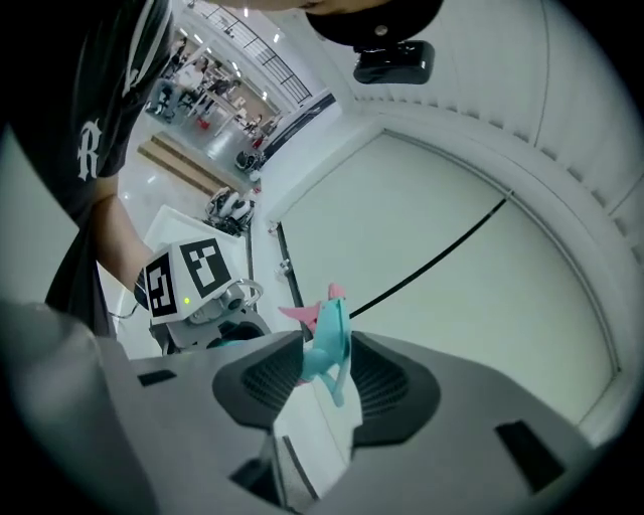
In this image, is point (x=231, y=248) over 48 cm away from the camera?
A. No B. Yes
B

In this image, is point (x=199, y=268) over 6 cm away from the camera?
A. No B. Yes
B

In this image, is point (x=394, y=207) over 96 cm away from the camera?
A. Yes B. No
A

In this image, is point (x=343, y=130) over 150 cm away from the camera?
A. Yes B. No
A

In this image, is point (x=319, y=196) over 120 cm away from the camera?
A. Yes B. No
A

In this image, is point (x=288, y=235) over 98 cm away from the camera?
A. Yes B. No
A

